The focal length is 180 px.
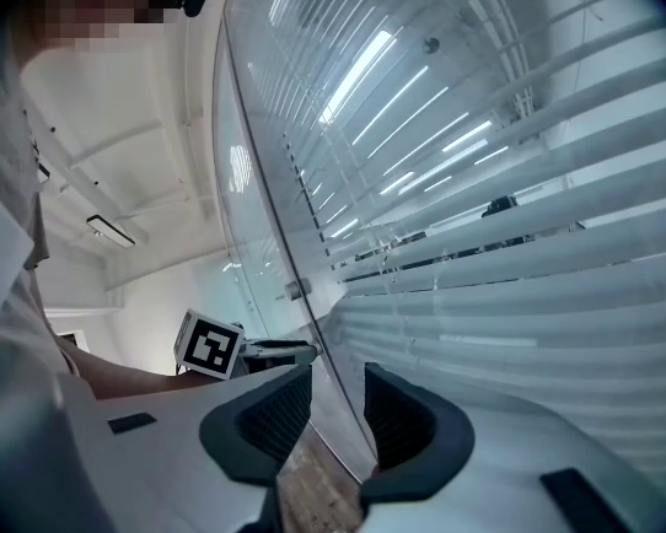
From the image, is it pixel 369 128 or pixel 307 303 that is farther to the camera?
pixel 307 303

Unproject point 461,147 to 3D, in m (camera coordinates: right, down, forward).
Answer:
(0.077, -0.073, 0.087)

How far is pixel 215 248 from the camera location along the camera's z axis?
3.82 m

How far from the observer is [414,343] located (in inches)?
6.59

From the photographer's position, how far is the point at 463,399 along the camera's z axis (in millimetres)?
125

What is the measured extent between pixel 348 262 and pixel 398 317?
90 mm

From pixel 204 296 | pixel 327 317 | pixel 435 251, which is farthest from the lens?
pixel 204 296

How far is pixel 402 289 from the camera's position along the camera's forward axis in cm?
16.6

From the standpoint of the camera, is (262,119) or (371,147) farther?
(262,119)

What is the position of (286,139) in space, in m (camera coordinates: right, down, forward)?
(-0.075, -0.204, 0.263)

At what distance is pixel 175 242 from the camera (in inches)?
120.48

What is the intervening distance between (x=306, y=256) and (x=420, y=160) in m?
0.23

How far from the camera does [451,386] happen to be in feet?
0.45

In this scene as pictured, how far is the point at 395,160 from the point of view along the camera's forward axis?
0.13m

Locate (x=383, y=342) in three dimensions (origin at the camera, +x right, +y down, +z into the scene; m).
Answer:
(0.062, 0.092, 0.210)

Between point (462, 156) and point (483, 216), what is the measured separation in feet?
0.13

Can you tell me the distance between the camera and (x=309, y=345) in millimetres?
291

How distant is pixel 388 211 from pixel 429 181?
4.6cm

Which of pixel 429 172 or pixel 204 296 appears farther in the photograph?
pixel 204 296

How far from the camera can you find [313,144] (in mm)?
213

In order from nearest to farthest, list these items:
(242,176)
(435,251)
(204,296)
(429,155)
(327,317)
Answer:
1. (429,155)
2. (435,251)
3. (327,317)
4. (242,176)
5. (204,296)

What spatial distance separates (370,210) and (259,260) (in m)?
0.49

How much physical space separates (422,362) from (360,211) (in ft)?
0.55
